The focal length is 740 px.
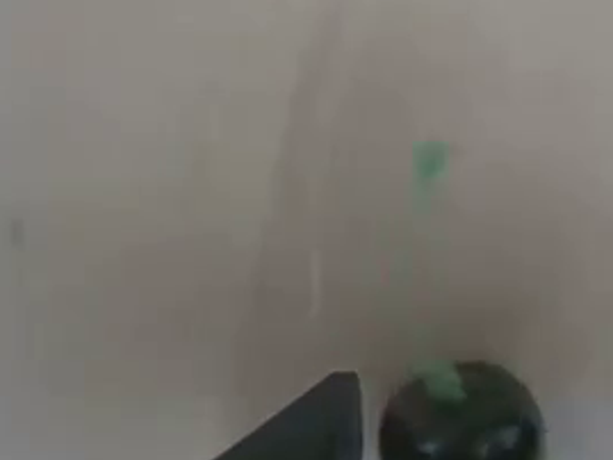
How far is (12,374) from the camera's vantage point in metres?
0.112

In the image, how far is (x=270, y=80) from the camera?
4.23 inches

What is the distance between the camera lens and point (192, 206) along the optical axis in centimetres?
11.0

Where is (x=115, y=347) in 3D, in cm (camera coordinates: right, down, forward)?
(-2.7, 1.7, 11.2)

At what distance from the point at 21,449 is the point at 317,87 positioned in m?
0.069

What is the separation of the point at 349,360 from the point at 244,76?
0.044 meters

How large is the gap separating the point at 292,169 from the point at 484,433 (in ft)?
0.151

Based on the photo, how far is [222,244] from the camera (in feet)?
0.361

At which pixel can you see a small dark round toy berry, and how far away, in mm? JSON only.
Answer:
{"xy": [461, 447], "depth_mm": 97}

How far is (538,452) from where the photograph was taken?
0.333ft

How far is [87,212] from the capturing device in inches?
4.32

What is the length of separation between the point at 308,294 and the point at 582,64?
53 millimetres

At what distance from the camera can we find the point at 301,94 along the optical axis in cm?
10.8

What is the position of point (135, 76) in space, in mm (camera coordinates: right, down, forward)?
(-23, -21, 108)

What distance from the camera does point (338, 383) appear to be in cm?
10.2
